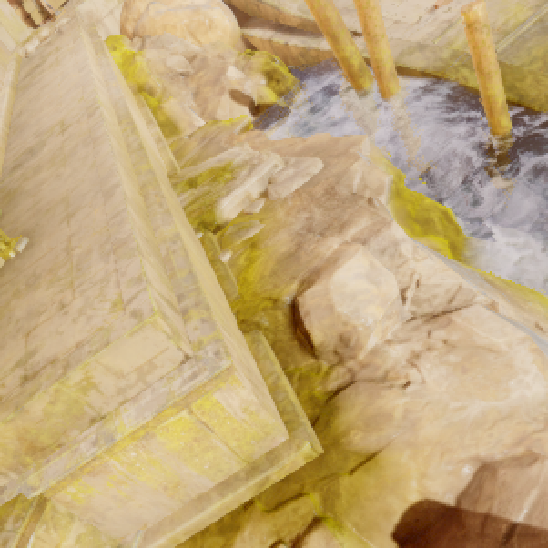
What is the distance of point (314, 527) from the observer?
363cm

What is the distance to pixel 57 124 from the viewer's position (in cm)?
817

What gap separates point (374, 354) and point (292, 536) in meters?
1.59

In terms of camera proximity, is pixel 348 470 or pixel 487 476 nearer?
pixel 487 476

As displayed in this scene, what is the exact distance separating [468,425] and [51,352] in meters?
2.82

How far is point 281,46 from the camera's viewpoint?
45.9ft

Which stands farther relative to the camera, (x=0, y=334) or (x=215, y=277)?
(x=215, y=277)

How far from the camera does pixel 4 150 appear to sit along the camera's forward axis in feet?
28.4

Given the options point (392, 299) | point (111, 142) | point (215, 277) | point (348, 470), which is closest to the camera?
point (348, 470)

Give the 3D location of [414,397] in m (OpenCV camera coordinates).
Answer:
(1.01, 0.91, 4.11)

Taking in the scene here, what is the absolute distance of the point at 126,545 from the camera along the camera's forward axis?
3.99 meters

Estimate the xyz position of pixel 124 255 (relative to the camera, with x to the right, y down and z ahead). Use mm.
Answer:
(-1059, -91, 4229)

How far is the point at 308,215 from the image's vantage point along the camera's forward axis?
249 inches

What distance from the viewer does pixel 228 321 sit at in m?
4.92

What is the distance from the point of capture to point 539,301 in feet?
17.5

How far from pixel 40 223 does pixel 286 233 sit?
241cm

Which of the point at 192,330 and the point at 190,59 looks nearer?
the point at 192,330

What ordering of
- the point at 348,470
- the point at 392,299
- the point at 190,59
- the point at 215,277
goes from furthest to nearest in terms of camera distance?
the point at 190,59 > the point at 215,277 > the point at 392,299 > the point at 348,470

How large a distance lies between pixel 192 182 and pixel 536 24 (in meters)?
5.71

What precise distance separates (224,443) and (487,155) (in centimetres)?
728

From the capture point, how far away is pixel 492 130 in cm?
821

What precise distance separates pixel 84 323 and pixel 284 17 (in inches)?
468

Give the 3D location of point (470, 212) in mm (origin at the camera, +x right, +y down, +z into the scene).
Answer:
(2846, -802, 8798)
